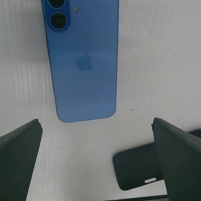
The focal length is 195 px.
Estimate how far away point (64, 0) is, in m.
0.171
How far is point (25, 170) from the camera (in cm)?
11.7
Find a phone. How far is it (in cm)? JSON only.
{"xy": [83, 63], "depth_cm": 20.3}
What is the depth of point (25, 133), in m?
0.118
